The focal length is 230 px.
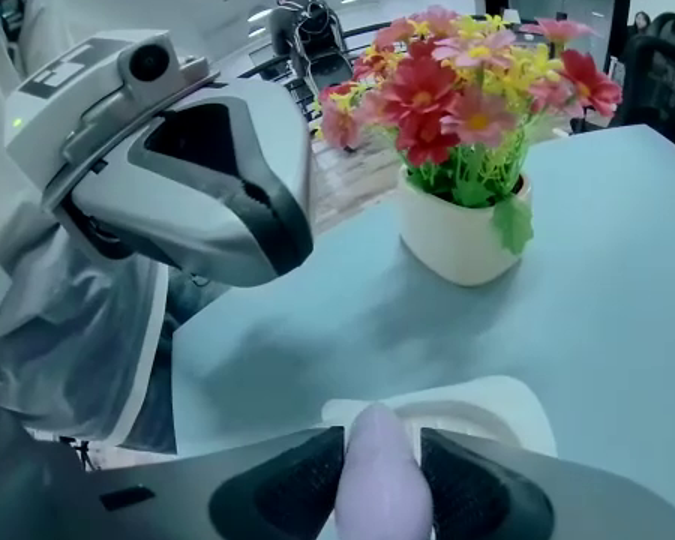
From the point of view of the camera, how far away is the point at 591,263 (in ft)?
0.477

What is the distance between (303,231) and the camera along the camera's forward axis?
62 millimetres

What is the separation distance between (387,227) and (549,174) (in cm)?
25.2

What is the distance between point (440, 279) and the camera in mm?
202

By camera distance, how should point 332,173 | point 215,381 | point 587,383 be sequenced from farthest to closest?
point 332,173 > point 215,381 > point 587,383

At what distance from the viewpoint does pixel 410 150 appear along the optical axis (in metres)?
0.105

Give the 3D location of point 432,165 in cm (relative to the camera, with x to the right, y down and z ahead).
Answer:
(6.0, -7.2, 14.0)

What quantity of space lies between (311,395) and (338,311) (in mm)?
85

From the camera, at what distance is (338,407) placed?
0.530 ft

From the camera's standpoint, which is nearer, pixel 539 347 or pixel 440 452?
pixel 440 452

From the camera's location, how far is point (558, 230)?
7.14 inches

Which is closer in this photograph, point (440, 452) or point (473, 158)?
point (440, 452)

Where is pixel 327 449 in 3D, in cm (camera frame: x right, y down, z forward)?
(-0.7, 7.0, 7.3)

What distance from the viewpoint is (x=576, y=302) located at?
0.134 metres

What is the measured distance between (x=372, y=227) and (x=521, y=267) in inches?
6.85

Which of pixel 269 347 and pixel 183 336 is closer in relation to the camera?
pixel 269 347

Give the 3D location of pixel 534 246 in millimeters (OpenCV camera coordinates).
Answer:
(200, -34, 182)

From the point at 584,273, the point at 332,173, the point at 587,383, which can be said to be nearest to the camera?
the point at 587,383

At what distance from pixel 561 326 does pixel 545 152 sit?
31.4cm

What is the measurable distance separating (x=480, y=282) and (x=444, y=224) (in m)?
0.068

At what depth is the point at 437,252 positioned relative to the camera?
187mm

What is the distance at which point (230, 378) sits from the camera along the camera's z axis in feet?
0.756

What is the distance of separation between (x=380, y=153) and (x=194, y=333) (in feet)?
6.961
